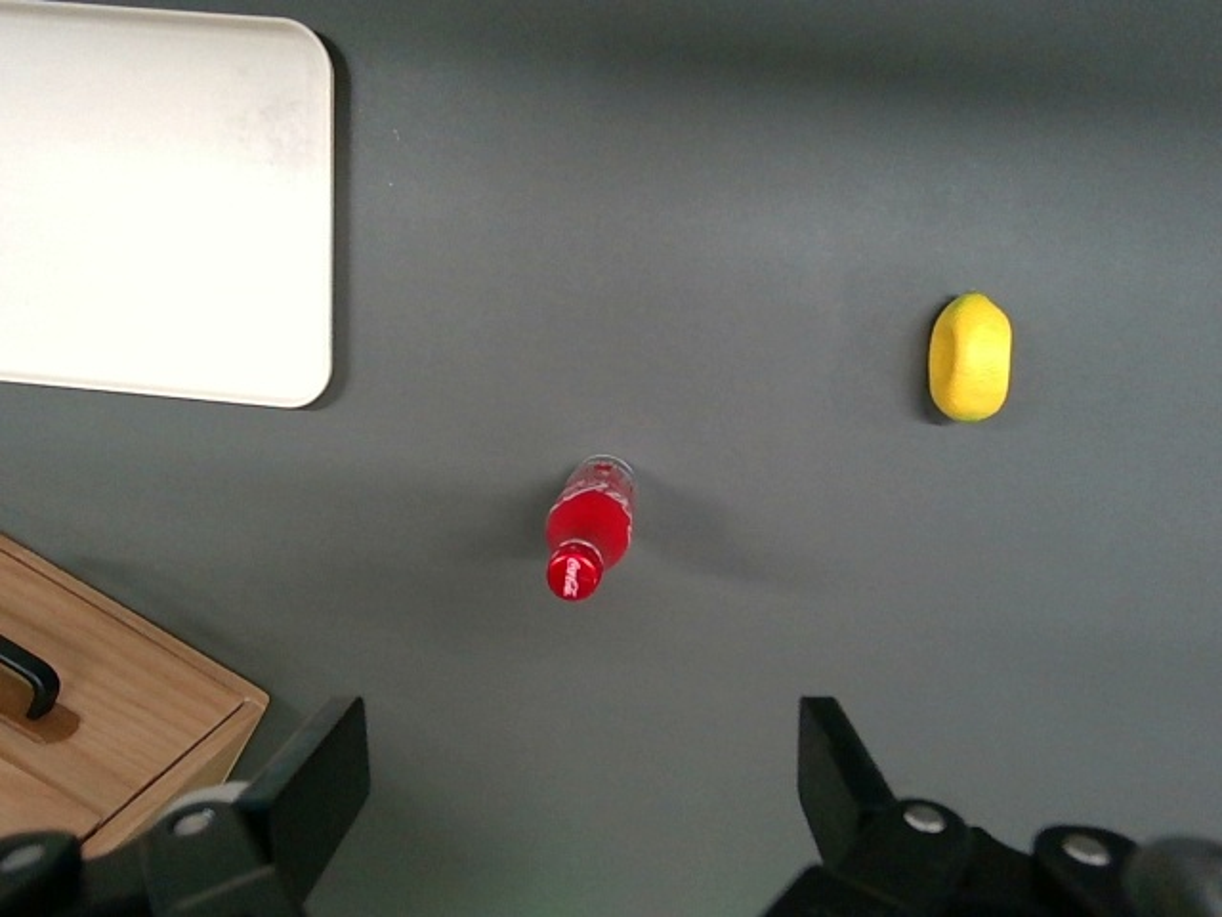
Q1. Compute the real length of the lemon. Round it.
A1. Approximately 0.09 m

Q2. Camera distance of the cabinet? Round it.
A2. Approximately 0.52 m

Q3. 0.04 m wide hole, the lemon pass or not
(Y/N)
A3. N

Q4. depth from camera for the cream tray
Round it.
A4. Approximately 0.54 m

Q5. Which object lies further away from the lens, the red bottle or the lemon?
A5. The lemon

